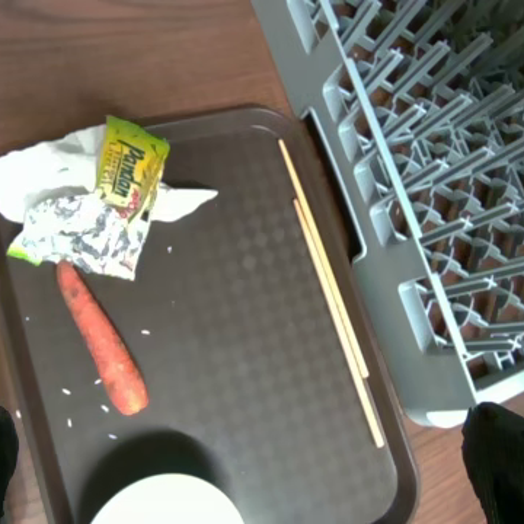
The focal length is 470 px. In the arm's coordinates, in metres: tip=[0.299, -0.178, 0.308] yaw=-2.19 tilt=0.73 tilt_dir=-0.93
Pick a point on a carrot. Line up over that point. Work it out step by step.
Carrot: at (118, 371)
Spot straight below the gripper: (141, 389)
Gap right in the picture ≈ -0.016 m
Gap up in the picture ≈ 0.013 m
Picture right, in the arm's axes = (cos(yaw), sin(yaw)) = (cos(-2.19), sin(-2.19)) = (-0.580, -0.814)
Picture up, in the arm's axes = (-sin(yaw), cos(yaw)) = (0.814, -0.580)
Move = gap right × picture right + gap up × picture up = -0.016 × (-0.580, -0.814) + 0.013 × (0.814, -0.580) = (0.020, 0.005) m
Goal = tip + move = (0.299, -0.178) + (0.020, 0.005) = (0.319, -0.173) m
Length of the move = √(0.020² + 0.005²) = 0.021 m
Lined up before moving (within 0.02 m)? 0.021 ≥ 0.02, so no
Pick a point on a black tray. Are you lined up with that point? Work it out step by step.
Black tray: at (252, 422)
Spot straight below the gripper: (141, 389)
Gap right in the picture ≈ 0.098 m
Gap up in the picture ≈ -0.029 m
Picture right, in the arm's axes = (cos(yaw), sin(yaw)) = (cos(-2.19), sin(-2.19)) = (-0.580, -0.814)
Picture up, in the arm's axes = (-sin(yaw), cos(yaw)) = (0.814, -0.580)
Move = gap right × picture right + gap up × picture up = 0.098 × (-0.580, -0.814) + (-0.029) × (0.814, -0.580) = (-0.080, -0.063) m
Goal = tip + move = (0.299, -0.178) + (-0.080, -0.063) = (0.219, -0.241) m
Length of the move = √((-0.080)² + (-0.063)²) = 0.102 m
Lined up (within 0.02 m)? 0.102 ≥ 0.02, so no
